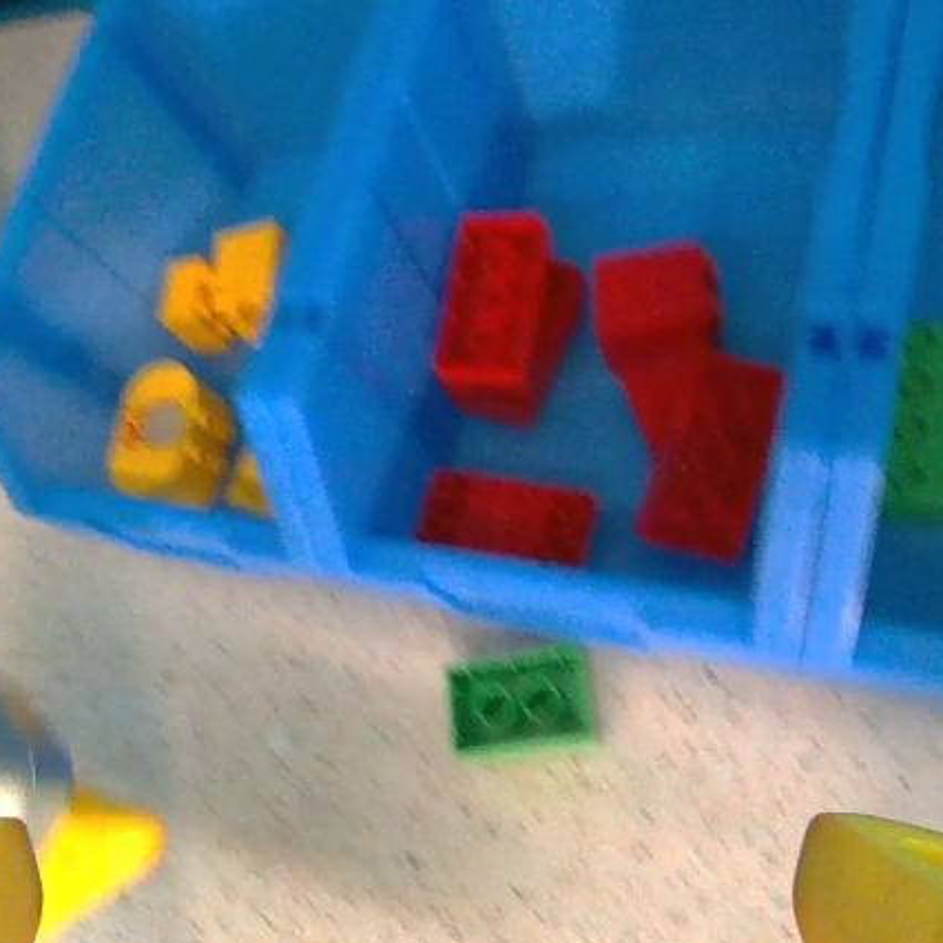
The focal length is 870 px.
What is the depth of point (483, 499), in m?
0.320
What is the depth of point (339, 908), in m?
0.316
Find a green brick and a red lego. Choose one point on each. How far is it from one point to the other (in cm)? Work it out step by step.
Green brick: pixel (527, 702), depth: about 29.3 cm
Red lego: pixel (474, 510), depth: about 32.0 cm
Offset across the image: about 6.8 cm
Depth offset = 32.0 - 29.3 = 2.7 cm
Straight-line distance = sqrt(offset across the image^2 + depth offset^2) = sqrt(6.8^2 + 2.7^2) = 7.3 cm
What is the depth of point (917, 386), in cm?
27.3
